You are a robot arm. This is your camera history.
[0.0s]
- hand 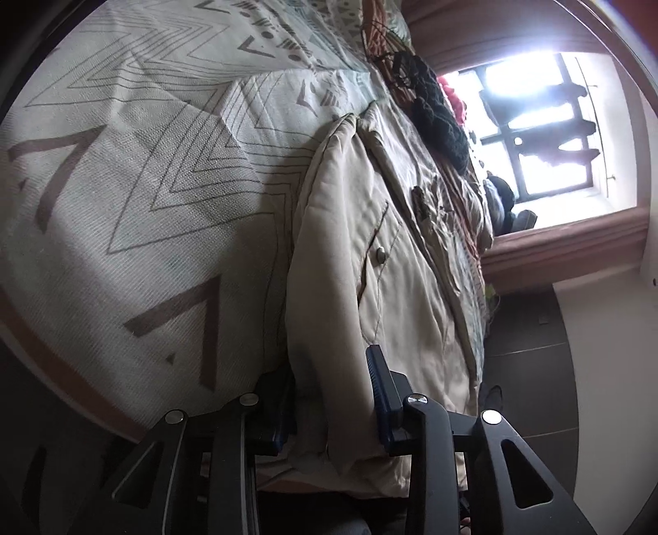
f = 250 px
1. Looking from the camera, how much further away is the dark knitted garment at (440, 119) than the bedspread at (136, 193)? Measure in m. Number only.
0.637
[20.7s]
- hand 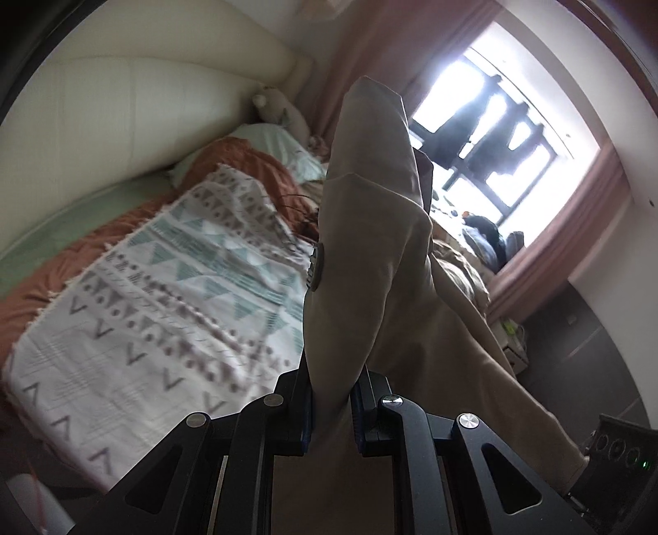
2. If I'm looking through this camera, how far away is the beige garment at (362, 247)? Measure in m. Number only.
0.097
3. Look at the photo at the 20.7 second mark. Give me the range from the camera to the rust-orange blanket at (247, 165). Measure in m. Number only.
0.765
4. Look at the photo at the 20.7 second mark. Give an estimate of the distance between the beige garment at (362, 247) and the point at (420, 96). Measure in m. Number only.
1.596
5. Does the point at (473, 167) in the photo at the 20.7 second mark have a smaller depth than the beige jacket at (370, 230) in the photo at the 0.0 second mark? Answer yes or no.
No.
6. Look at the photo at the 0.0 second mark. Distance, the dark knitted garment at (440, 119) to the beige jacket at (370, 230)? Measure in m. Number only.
0.820
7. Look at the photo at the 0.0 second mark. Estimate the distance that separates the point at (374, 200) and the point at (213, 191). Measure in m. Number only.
0.167
